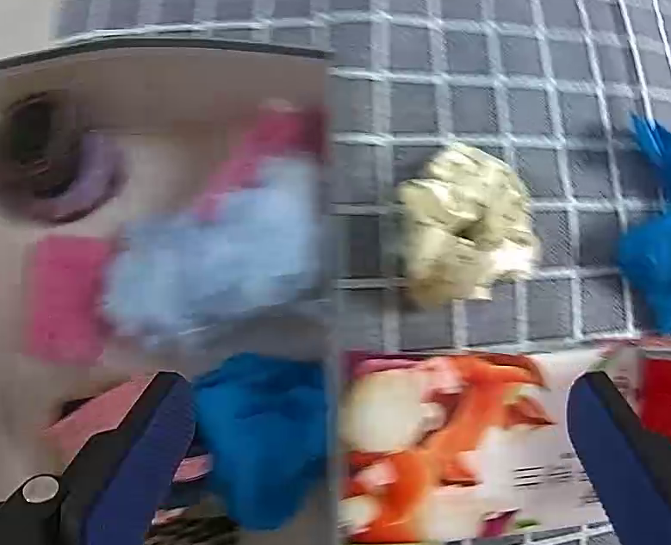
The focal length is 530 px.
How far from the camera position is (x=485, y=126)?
308 millimetres

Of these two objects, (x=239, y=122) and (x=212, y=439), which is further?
(x=239, y=122)

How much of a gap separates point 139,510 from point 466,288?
0.200 metres

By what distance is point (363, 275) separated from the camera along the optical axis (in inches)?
11.58

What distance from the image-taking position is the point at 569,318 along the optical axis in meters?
0.294

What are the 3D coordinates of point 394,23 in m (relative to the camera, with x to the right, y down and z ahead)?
(0.036, -0.160, 0.313)

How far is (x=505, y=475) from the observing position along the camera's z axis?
8.64 inches

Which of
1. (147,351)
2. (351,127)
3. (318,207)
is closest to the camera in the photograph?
(318,207)

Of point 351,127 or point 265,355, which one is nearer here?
point 265,355

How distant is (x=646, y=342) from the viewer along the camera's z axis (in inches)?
9.20

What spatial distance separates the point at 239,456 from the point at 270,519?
41mm

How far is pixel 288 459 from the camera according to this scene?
0.758ft

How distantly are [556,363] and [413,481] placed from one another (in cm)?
8.5

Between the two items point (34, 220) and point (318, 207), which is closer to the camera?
point (318, 207)

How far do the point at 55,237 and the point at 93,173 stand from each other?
0.043 meters

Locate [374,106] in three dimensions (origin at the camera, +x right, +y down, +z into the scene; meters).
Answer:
(0.022, -0.099, 0.306)

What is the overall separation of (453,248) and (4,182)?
0.855 ft

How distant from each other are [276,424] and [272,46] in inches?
6.58

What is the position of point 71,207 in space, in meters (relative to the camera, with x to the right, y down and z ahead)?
(-0.148, -0.034, 0.269)

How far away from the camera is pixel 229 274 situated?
218mm

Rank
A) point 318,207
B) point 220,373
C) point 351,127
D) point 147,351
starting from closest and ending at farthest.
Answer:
point 318,207, point 220,373, point 147,351, point 351,127

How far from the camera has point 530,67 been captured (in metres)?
0.315

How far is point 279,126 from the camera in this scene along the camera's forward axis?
0.257 meters
